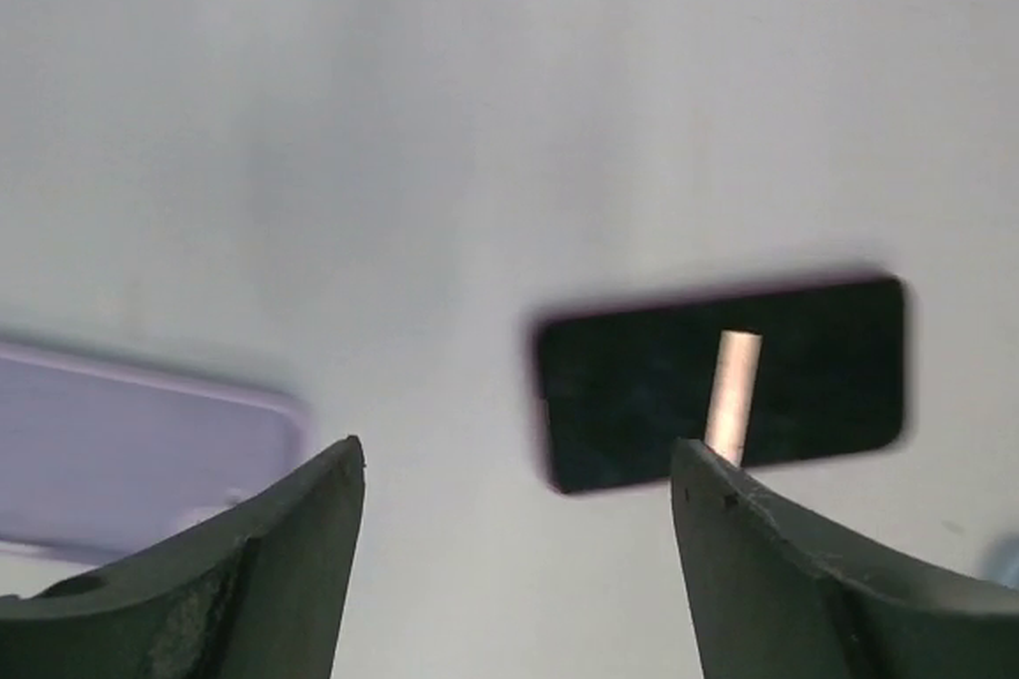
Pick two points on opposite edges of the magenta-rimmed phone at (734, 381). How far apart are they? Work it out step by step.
True size ≈ 14.7 cm
Edges: (540, 408), (907, 358)
Size in the image = √((907 - 540)² + (408 - 358)²) = 370 px
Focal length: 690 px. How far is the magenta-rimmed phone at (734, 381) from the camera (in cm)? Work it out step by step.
Distance from the camera = focal length · true size / size in the image = 690 · 14.7 / 370 = 27.4 cm
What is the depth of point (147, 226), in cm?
23.4
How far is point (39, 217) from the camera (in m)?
0.230
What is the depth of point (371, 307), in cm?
24.7
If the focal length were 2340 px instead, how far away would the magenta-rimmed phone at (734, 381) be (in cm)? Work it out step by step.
Distance from the camera = focal length · true size / size in the image = 2340 · 14.7 / 370 = 93.0 cm
